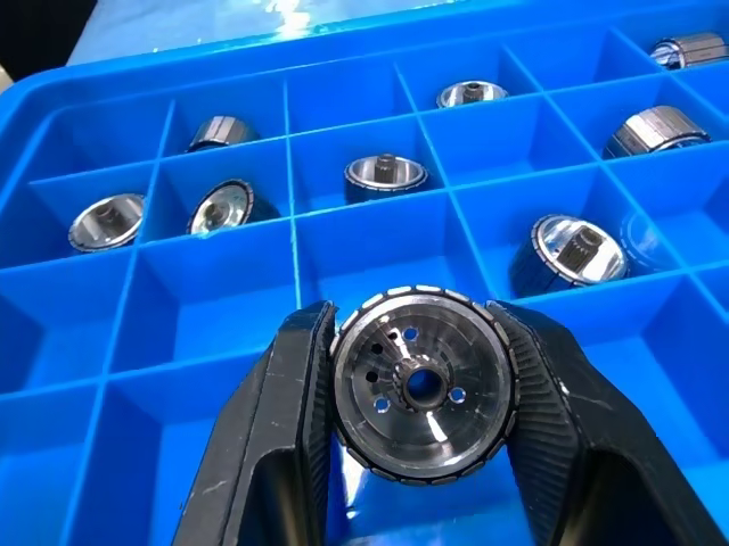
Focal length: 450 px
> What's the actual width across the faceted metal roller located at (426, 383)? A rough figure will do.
3 centimetres
